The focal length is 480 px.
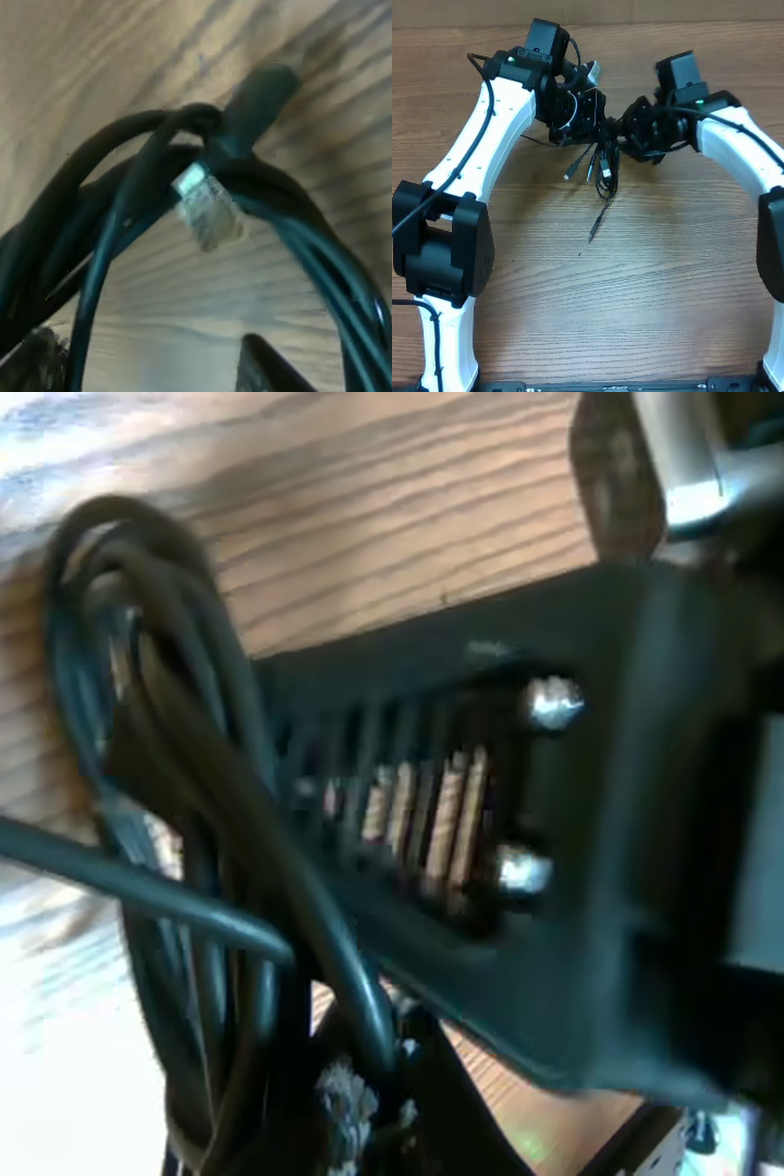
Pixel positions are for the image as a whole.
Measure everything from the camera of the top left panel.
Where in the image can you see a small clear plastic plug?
(205, 214)

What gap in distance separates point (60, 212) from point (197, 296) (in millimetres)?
137

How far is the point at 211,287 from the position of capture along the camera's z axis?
0.211 m

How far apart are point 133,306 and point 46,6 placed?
164 mm

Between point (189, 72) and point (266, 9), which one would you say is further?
point (189, 72)

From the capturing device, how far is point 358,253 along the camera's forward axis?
0.153 m

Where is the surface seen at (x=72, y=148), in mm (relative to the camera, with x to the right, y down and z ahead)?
(-59, -23, 222)

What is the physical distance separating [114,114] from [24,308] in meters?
0.114

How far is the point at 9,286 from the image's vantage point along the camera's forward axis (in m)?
0.087

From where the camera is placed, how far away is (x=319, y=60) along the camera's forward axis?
0.127 m

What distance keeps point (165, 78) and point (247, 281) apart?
0.284 ft

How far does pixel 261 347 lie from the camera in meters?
0.087

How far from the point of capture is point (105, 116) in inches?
7.63

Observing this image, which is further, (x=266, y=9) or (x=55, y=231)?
(x=266, y=9)

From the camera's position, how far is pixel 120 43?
16.7 cm

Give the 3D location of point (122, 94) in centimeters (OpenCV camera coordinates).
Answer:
(-2.9, -3.9, 18.1)

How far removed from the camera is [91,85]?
18.9 centimetres

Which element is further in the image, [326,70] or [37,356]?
[326,70]
